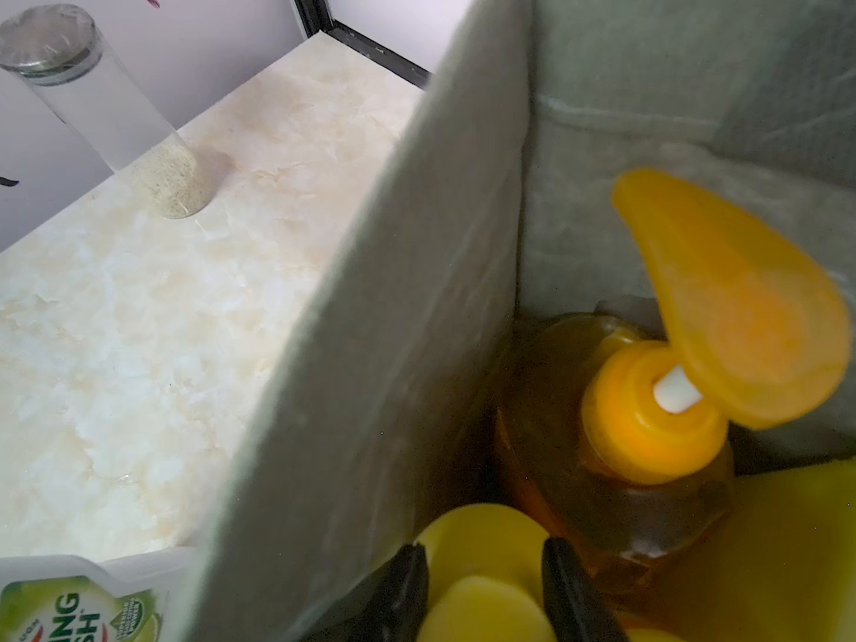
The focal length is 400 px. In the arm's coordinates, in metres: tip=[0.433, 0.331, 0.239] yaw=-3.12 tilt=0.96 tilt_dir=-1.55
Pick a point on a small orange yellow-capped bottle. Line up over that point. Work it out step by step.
Small orange yellow-capped bottle: pixel (618, 408)
Spot straight below the gripper: (483, 567)
Gap right in the image ≈ 0.034 m
Gap up in the image ≈ 0.033 m
Image right, in the arm's axes = (cos(yaw), sin(yaw)) = (cos(-3.12), sin(-3.12)) = (-1.000, -0.022)
Image up, in the arm's axes = (-sin(yaw), cos(yaw)) = (0.022, -1.000)
Move = gap right * image right + gap up * image up = 0.034 * (-1.000, -0.022) + 0.033 * (0.022, -1.000) = (-0.033, -0.034) m
New position = tip + move = (0.433, 0.331) + (-0.033, -0.034) = (0.400, 0.297) m
Distance to move = sqrt((-0.033)^2 + (-0.034)^2) = 0.047 m
Lined up before the move (within 0.02 m)? 0.047 >= 0.02, so no
